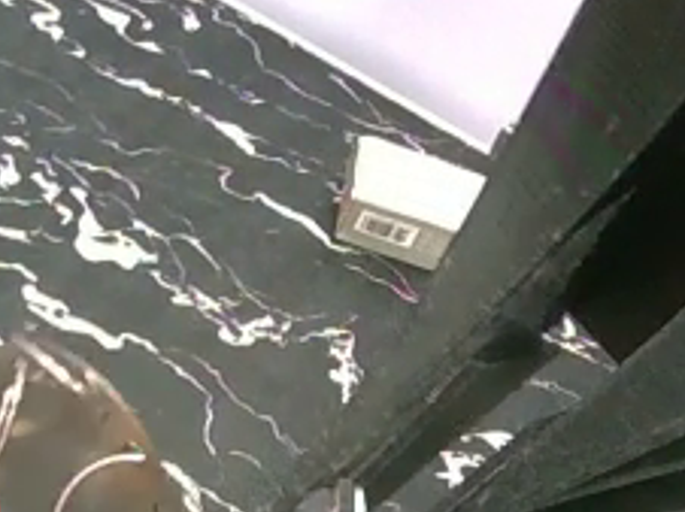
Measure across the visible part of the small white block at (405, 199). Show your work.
Real size ≈ 6.3 cm
Endpoints: (387, 255), (421, 151)
Size in the image = √((421 − 387)² + (255 − 151)²) = 109 px
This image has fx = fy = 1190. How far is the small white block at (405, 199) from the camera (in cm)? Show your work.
Distance = focal length × real size / size in the image = 1190 × 6.3 / 109 = 68.8 cm
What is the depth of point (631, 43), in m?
0.15
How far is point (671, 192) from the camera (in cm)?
18.4
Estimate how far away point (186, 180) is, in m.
0.63
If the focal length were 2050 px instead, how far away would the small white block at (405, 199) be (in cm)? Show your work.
Distance = focal length × real size / size in the image = 2050 × 6.3 / 109 = 118.5 cm
